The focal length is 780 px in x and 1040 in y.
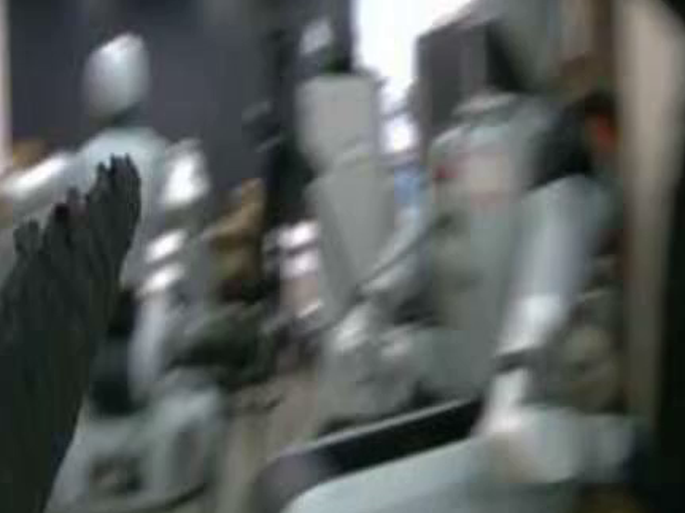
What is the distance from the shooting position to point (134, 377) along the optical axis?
263.9 cm

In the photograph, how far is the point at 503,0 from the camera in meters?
1.370

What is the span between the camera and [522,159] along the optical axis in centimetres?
123.9

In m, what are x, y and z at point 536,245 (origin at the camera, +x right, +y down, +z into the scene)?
(0.292, -0.014, 1.144)

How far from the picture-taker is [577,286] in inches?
44.48

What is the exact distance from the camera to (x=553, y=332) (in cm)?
109.7

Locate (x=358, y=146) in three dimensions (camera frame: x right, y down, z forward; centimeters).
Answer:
(6.6, -31.3, 288.2)

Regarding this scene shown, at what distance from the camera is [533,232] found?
115.6 centimetres

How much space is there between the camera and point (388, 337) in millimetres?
1560

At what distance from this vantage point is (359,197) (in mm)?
2849

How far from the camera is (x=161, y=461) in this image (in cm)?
269.1

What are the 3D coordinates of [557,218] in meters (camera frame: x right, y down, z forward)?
(0.324, -0.045, 1.142)
